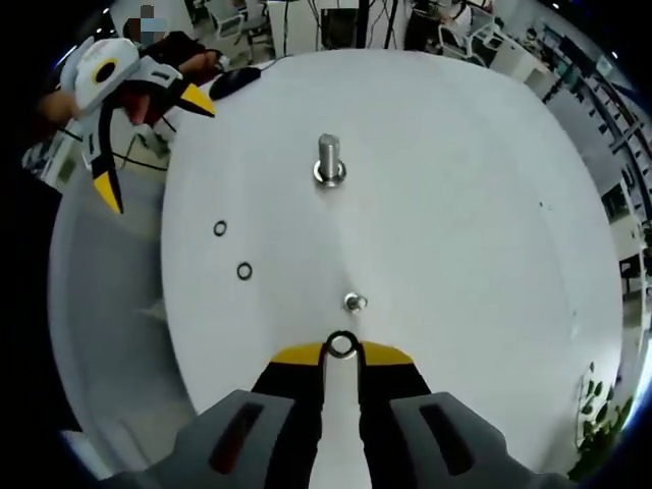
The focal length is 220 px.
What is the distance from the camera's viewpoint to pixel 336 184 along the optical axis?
22.1 cm

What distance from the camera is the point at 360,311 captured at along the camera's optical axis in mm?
199

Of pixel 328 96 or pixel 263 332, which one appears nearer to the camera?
pixel 263 332

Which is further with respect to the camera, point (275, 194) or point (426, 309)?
point (275, 194)

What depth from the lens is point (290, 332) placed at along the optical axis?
0.636 feet

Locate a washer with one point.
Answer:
(342, 344)

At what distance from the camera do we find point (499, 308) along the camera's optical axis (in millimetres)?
197

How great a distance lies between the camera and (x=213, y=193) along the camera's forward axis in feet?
0.77

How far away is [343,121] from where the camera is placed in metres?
0.26

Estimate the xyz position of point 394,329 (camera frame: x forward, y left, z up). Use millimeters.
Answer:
(194, -59, -78)

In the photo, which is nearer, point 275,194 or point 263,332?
point 263,332

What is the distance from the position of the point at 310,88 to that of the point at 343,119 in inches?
4.17

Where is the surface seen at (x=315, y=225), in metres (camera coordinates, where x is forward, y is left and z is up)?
(0.222, 0.019, 0.024)

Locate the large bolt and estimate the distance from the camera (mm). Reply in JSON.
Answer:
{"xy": [328, 160], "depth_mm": 191}

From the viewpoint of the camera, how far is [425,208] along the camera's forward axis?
229 mm

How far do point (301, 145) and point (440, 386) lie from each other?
1.076 ft

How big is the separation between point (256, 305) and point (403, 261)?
15.5 centimetres

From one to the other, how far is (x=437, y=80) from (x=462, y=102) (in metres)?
0.08

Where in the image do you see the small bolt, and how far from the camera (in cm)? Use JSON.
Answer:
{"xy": [352, 301], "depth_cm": 20.2}

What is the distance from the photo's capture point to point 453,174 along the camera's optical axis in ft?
0.80
